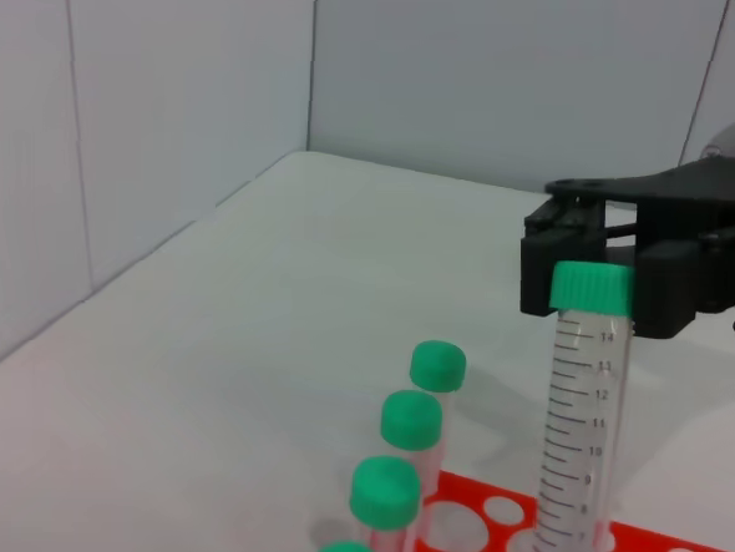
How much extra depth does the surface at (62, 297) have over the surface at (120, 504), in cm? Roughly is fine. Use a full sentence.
From the camera, the surface at (62, 297) is more distant than the surface at (120, 504) by 13 cm.
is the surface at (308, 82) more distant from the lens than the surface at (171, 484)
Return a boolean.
True
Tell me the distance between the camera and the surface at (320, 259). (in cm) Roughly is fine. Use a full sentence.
From the lens, the surface at (320, 259) is about 60 cm away.
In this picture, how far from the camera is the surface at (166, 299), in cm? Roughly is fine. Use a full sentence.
The range from the camera to the surface at (166, 299) is 52 cm.
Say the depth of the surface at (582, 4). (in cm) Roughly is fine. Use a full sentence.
The surface at (582, 4) has a depth from the camera of 70 cm.
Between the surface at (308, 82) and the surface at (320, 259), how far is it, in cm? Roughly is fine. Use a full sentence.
Measured point to point, the surface at (320, 259) and the surface at (308, 82) are 27 cm apart.
